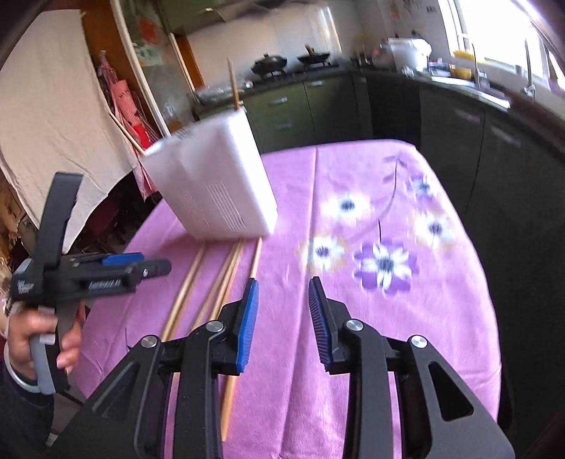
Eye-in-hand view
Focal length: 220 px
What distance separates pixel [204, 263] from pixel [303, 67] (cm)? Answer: 209.3 cm
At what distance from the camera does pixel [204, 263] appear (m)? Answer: 0.288 m
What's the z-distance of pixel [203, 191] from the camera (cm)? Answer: 24.6 cm
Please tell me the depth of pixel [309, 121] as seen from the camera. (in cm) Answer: 162.0 cm
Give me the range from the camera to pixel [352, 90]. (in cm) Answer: 141.4 cm
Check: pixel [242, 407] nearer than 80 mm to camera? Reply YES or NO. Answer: NO
